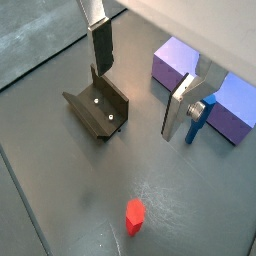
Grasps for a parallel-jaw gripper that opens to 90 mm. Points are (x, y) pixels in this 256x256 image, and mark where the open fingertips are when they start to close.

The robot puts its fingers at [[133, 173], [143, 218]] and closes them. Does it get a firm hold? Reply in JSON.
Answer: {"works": false, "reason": "finger_hits_object"}

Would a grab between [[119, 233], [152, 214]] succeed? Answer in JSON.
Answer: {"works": true}

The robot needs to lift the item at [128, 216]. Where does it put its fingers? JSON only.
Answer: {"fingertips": [[119, 211], [149, 224]]}

